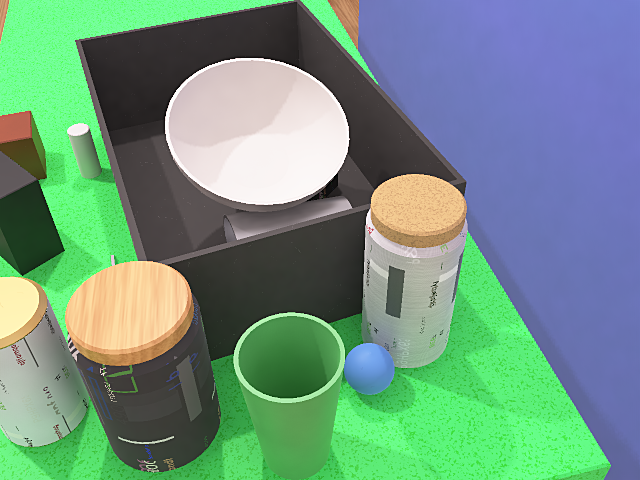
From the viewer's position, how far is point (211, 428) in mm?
492

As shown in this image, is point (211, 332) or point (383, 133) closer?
point (211, 332)

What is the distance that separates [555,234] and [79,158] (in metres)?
0.687

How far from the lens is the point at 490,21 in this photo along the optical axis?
3.627 feet

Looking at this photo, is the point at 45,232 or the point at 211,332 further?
the point at 45,232

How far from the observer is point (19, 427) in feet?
1.583

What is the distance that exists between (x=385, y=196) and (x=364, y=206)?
0.042 metres

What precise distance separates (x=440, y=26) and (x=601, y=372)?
717 millimetres

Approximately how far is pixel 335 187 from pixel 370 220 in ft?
0.787

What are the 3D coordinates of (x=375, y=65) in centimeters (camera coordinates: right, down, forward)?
(14.6, -46.0, 178.0)

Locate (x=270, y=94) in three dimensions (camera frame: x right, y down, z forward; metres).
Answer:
(-0.048, -0.142, 0.658)

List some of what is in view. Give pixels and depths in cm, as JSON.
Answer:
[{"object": "ball", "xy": [369, 368], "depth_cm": 51.0}]

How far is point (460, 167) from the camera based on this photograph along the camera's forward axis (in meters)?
1.337

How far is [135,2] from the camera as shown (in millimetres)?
1086

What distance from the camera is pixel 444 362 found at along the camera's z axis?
557mm

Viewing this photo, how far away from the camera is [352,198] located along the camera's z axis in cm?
71.0

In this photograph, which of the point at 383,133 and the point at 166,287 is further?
the point at 383,133

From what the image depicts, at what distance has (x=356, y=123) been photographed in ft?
2.355
